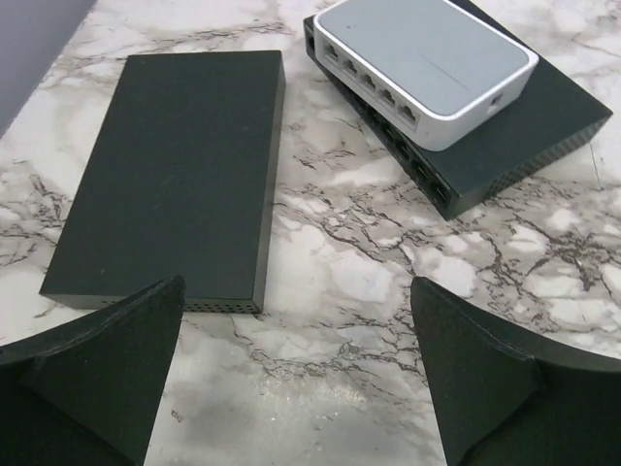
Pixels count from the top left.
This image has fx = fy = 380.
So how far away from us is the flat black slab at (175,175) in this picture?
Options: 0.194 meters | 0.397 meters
0.194 meters
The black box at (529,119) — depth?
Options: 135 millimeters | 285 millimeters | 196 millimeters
196 millimeters
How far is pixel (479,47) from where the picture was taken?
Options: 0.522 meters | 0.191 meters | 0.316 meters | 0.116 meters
0.191 meters
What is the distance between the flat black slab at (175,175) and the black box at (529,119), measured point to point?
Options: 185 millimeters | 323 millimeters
185 millimeters
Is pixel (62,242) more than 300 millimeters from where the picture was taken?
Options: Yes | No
No
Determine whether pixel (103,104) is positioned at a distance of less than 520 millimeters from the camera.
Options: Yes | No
Yes
